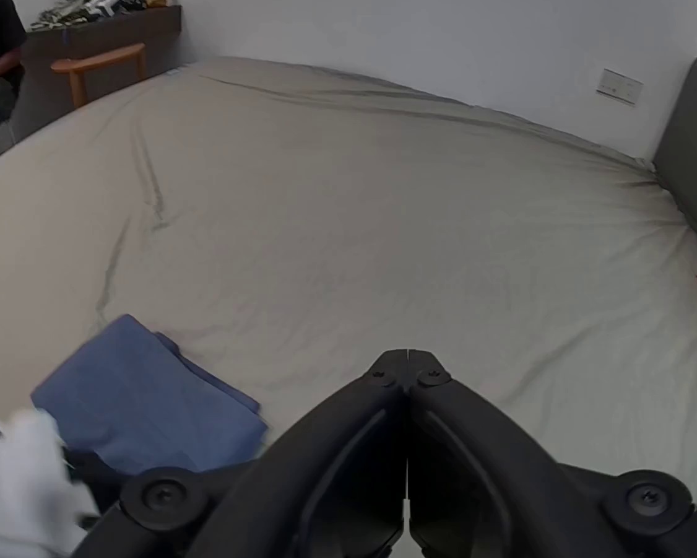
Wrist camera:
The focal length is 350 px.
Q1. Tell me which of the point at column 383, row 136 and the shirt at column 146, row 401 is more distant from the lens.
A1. point at column 383, row 136

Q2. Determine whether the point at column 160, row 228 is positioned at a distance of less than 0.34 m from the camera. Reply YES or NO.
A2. NO.

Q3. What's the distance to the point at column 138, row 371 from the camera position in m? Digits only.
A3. 0.38

